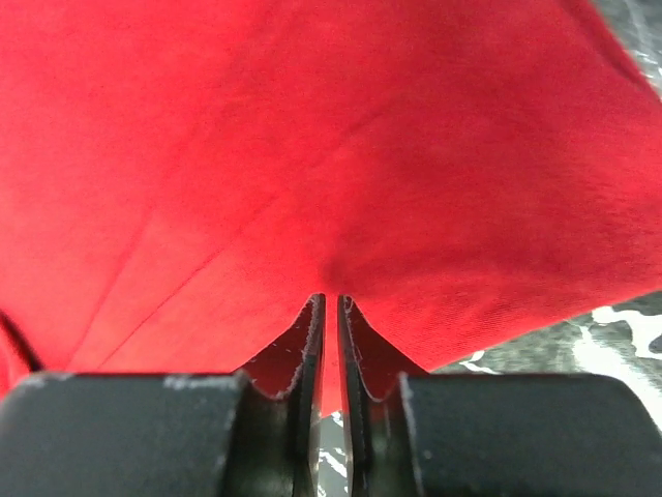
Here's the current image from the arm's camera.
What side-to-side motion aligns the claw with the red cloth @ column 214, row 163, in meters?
0.041 m left or so.
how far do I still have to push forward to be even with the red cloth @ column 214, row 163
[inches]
Still 1.4 in.
